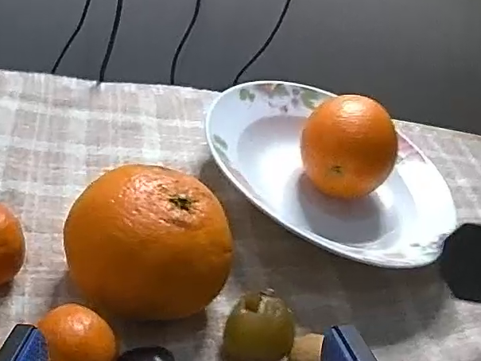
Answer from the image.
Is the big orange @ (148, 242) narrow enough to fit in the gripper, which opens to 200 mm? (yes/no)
yes
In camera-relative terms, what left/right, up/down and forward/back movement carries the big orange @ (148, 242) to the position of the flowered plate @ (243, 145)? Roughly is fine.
right by 52 mm; up by 53 mm; forward by 126 mm
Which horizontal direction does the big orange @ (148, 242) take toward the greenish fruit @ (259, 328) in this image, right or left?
right
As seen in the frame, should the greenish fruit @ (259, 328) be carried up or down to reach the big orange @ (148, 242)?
up
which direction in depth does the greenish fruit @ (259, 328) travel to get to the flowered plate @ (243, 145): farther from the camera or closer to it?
farther
